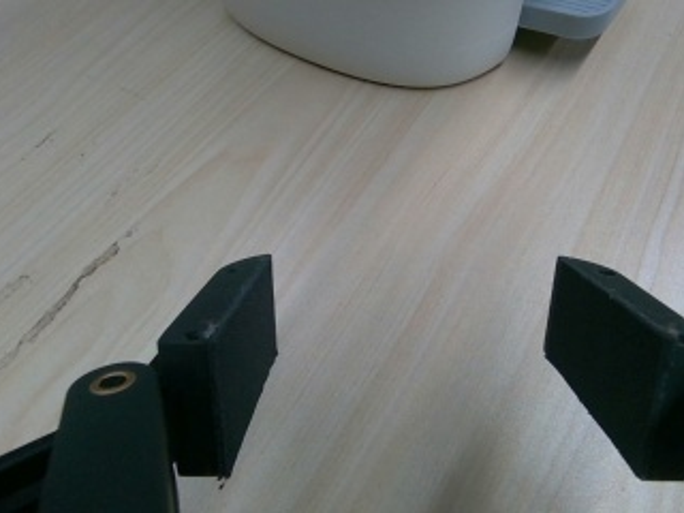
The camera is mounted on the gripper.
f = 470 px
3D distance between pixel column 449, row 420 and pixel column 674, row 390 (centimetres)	8
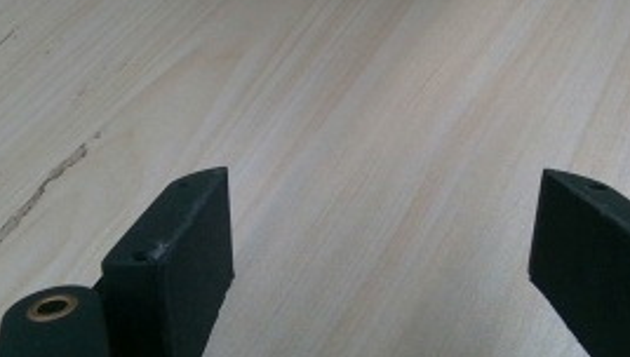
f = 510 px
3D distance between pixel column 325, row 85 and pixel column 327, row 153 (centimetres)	3
